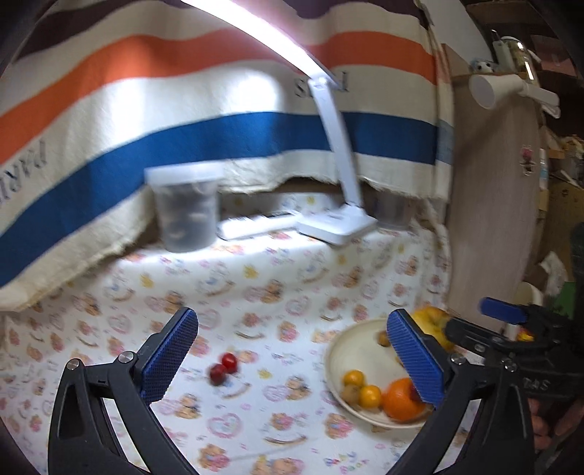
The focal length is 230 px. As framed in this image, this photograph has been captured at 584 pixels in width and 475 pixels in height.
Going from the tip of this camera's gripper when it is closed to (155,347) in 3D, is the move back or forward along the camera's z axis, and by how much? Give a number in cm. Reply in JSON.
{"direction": "back", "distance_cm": 6.1}

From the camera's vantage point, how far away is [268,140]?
27.5cm

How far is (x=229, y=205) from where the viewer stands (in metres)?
0.363

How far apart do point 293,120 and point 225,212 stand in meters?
0.189

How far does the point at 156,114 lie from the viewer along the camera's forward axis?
22.6 centimetres

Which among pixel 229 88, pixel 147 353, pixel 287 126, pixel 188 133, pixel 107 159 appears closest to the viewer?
pixel 147 353

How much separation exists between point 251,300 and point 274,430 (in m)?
0.170

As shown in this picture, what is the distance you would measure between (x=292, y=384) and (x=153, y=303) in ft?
0.661

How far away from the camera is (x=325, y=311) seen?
341 mm

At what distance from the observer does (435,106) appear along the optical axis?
0.239 metres

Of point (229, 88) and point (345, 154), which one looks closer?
point (229, 88)

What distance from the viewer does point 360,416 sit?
0.165m

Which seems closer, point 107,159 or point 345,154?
point 107,159

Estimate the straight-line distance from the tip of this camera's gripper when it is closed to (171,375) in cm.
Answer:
7.9

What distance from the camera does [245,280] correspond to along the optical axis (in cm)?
27.7

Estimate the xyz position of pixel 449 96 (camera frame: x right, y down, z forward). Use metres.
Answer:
(0.250, -0.231, 0.226)

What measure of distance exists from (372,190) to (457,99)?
0.292 m

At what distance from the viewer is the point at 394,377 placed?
0.230 m

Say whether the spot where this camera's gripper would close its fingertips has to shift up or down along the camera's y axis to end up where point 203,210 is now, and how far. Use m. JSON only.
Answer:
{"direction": "up", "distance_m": 0.075}

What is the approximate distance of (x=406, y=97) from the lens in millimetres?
237

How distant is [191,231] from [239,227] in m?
0.075

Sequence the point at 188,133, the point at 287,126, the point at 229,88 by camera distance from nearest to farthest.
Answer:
the point at 229,88 → the point at 188,133 → the point at 287,126

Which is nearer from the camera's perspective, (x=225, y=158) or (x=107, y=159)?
(x=107, y=159)

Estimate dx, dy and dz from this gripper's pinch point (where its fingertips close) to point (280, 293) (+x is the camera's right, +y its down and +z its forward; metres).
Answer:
(-0.013, 0.033, 0.173)

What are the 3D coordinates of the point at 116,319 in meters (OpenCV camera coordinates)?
(-0.238, 0.104, 0.226)

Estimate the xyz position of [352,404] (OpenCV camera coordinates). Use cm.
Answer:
(6.5, 16.9, 18.5)

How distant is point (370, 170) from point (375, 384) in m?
0.298
